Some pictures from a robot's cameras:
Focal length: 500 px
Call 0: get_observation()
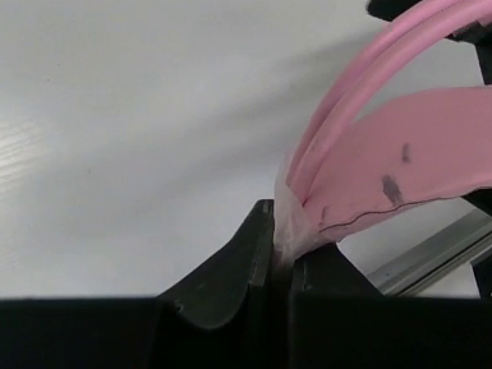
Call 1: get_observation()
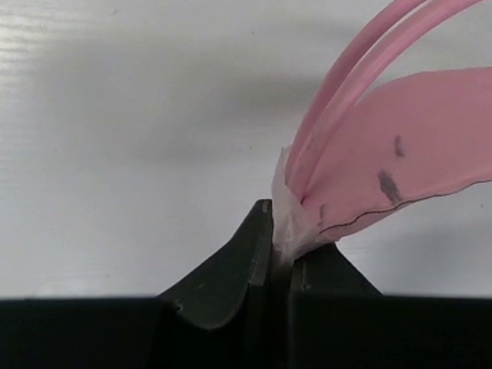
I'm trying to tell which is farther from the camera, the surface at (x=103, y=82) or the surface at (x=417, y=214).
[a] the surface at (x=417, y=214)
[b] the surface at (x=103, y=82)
[a]
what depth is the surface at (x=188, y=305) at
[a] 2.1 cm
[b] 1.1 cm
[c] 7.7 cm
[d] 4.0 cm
[c]
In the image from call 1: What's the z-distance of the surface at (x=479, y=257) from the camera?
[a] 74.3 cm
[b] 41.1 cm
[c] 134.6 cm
[b]
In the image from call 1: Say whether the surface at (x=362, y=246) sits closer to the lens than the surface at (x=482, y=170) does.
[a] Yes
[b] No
[b]
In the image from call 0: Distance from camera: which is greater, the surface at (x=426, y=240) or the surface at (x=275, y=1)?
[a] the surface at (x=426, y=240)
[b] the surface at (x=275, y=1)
[a]
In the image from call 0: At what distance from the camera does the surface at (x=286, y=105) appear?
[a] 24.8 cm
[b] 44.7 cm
[b]
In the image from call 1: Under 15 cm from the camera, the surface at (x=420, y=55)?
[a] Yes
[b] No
[b]
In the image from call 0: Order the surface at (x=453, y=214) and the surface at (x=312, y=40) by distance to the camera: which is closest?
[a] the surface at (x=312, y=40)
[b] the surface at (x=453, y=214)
[a]
